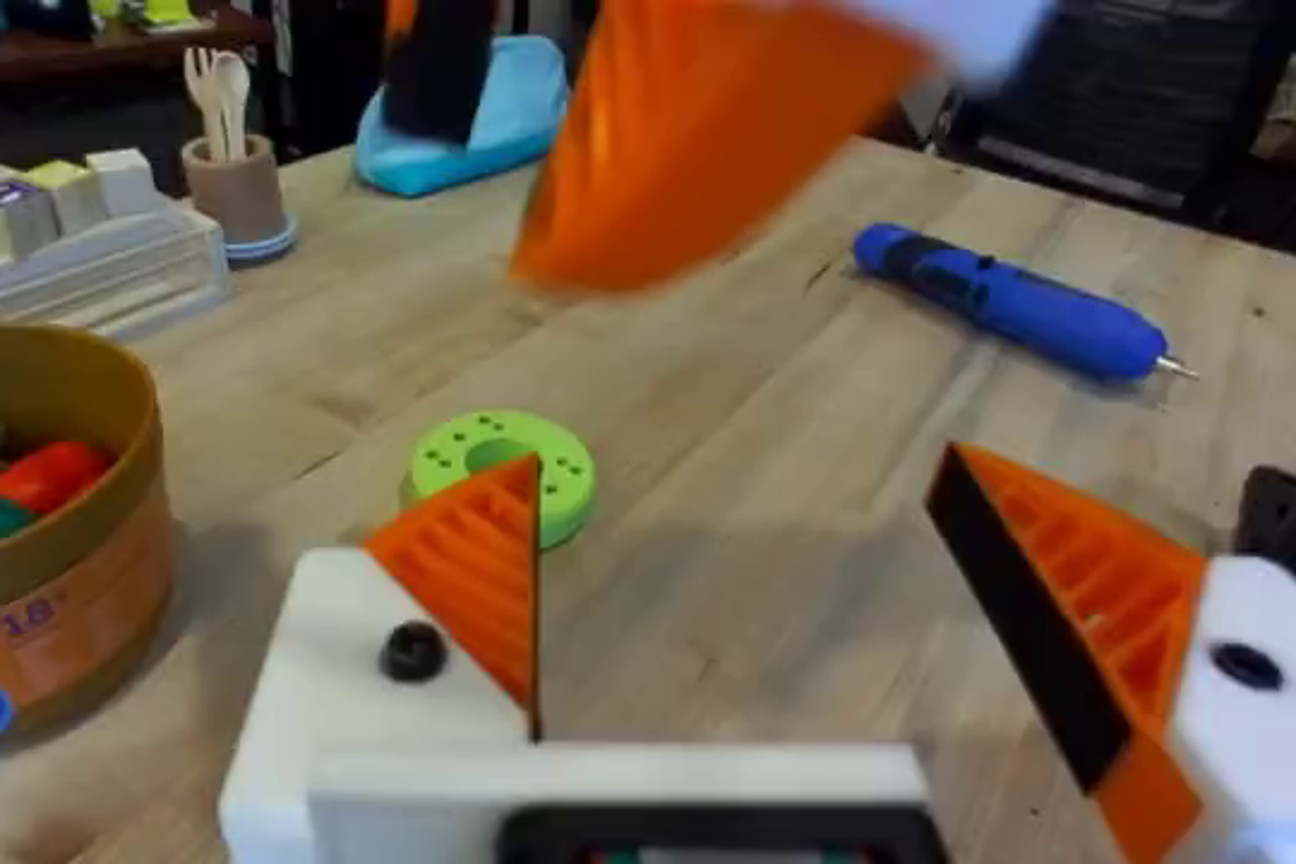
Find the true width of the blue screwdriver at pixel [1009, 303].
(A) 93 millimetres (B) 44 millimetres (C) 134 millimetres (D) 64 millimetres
B
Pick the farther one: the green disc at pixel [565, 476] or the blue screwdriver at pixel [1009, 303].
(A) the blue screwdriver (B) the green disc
A
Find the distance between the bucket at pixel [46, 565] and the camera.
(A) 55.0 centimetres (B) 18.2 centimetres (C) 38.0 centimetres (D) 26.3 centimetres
D
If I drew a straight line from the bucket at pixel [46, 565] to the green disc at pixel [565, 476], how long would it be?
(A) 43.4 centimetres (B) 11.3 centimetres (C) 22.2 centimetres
C
